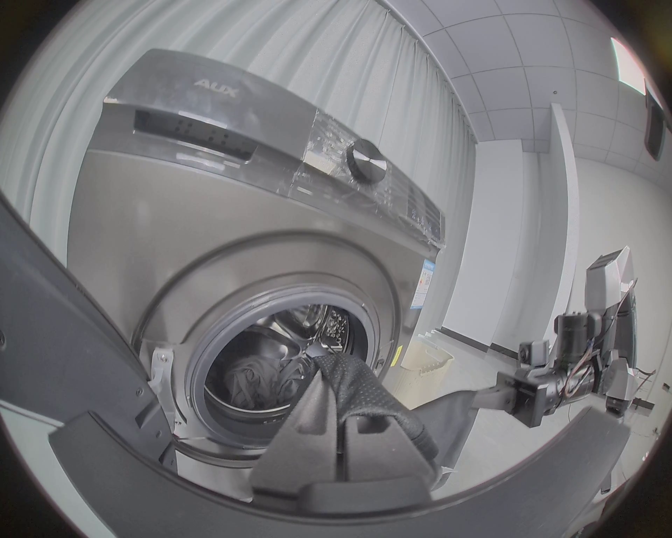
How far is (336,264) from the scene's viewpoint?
246mm

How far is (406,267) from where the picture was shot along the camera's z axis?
33.0cm

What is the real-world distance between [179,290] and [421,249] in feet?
1.281

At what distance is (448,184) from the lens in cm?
152.9

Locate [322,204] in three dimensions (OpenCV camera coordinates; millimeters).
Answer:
(-15, -73, 202)

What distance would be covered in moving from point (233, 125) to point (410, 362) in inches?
46.56

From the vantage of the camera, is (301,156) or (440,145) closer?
(301,156)

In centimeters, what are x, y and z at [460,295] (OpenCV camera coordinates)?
(166.4, 35.9, 211.9)

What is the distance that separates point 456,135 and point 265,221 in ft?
8.273

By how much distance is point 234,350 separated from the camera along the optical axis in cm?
46.3

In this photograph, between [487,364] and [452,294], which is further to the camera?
[452,294]

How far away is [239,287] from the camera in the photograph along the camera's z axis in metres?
0.180

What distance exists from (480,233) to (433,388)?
2.226 metres

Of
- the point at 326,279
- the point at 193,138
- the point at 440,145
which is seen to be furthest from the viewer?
the point at 440,145

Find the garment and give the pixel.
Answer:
(363, 393)

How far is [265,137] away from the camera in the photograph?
0.141 meters

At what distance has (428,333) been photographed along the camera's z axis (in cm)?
201.5

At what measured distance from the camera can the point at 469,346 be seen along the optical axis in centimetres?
188.4
